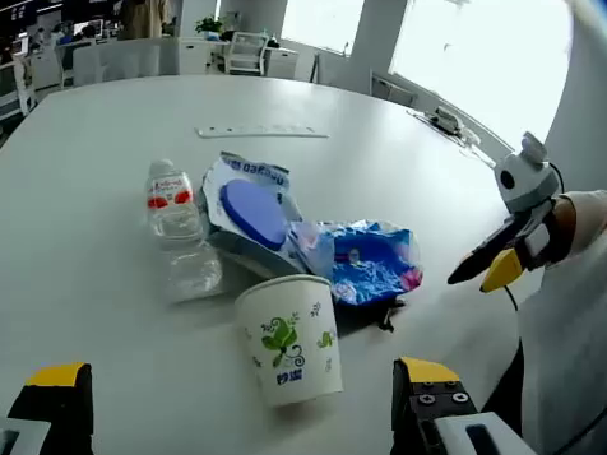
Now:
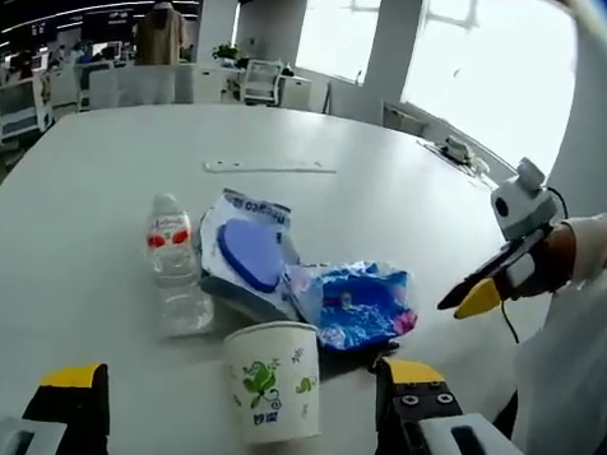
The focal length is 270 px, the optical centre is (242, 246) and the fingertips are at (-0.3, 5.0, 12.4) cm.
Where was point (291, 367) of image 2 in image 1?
[311, 321]
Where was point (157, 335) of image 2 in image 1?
[163, 301]
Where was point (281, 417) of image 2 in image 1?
[305, 374]
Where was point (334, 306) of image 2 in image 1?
[342, 262]
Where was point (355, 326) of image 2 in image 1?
[364, 282]
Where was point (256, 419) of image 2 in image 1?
[280, 379]
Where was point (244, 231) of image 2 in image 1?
[245, 191]
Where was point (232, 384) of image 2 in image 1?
[249, 345]
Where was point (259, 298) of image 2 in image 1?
[270, 253]
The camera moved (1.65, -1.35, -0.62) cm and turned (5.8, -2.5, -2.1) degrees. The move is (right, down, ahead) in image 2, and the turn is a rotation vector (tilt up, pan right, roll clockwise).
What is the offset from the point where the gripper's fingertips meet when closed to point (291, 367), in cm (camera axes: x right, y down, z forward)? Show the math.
Same point in image 1: (311, 321)
Lens distortion: small
Without the rotation = (311, 321) rotated by (-5.8, 2.5, 2.1) degrees = (323, 355)
Disparity in x = 323 - 291 = 32 px
Pixels from centre = 323 - 242 = 81 px
Depth = (focal length * move right - pixels from centre * move ahead) / disparity = (270 * 1.65 - 81 * (-0.62)) / 32 = (445.5 - (-50.22)) / 32 = 495.72 / 32 = 15.5 cm
Right of the camera: about 3.1 cm
Down from the camera: about 7.6 cm
From the fingertips = (right, down, depth) - fingertips = (3.1, 7.6, 15.5) - (-0.3, 5.0, 12.4) = (3.4, 2.6, 3.1) cm
Between the fingers? no
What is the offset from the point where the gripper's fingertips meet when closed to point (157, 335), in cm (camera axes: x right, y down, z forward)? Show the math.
Same point in image 1: (163, 301)
Lens distortion: too large to triangulate
Depth: about 22.9 cm
Right of the camera: about -7.8 cm
Down from the camera: about 8.1 cm
From the fingertips = (right, down, depth) - fingertips = (-7.8, 8.1, 22.9) - (-0.3, 5.0, 12.4) = (-7.5, 3.1, 10.5) cm
Between the fingers? no
